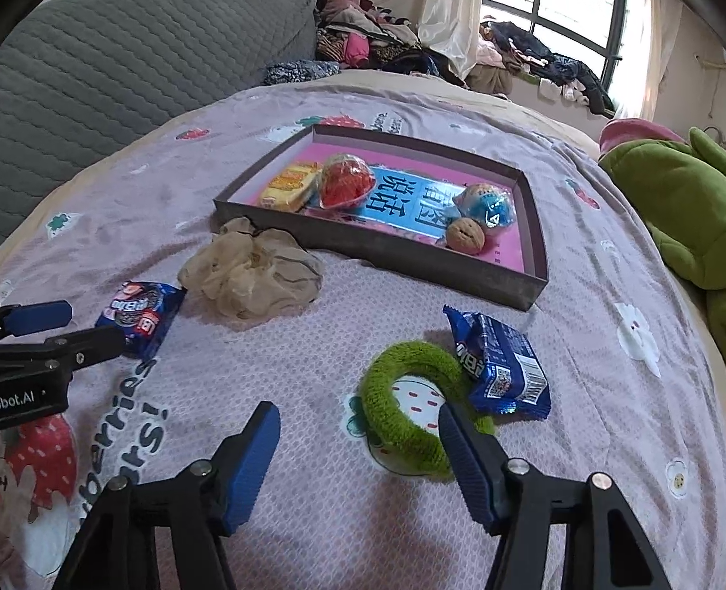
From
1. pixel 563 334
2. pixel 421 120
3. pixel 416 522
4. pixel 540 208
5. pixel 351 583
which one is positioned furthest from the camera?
pixel 421 120

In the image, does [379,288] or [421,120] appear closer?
[379,288]

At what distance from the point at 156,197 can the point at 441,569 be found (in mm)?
433

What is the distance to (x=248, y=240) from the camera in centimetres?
19.1

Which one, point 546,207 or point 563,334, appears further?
point 546,207

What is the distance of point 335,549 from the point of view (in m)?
0.098

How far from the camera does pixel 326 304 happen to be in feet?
0.679

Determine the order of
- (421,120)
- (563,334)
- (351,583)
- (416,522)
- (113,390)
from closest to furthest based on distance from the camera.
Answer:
(351,583) → (416,522) → (113,390) → (563,334) → (421,120)

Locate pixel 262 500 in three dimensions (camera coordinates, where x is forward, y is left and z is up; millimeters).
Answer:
(111, 46, -92)

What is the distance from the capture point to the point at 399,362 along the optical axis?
15.9cm

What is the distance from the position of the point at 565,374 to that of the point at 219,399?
227mm

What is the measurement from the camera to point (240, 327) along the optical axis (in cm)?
18.5

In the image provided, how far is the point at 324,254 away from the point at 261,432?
17.6cm

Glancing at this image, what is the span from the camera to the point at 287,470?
0.123m

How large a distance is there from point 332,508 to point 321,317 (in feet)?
0.388

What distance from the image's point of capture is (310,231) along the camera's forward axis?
243 millimetres

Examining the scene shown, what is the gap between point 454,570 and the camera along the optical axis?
3.61 inches

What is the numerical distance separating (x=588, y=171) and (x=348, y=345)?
2.053 ft

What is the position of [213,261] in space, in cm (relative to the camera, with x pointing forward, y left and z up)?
(17.8, 9.5, 2.3)

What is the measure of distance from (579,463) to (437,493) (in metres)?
0.099

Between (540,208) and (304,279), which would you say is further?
(540,208)

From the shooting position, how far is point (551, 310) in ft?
0.733

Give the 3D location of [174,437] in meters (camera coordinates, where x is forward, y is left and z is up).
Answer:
(0.129, 0.103, -0.074)
